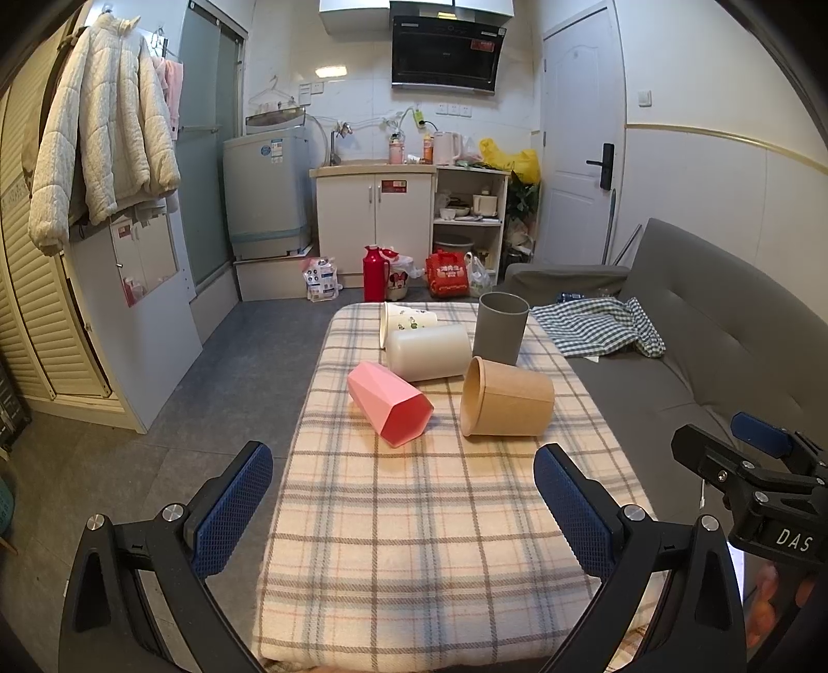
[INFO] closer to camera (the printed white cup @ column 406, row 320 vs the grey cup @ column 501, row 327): the grey cup
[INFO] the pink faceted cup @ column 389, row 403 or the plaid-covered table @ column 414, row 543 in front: the plaid-covered table
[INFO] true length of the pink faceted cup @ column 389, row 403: 11.1 centimetres
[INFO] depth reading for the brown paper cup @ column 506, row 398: 31.1 centimetres
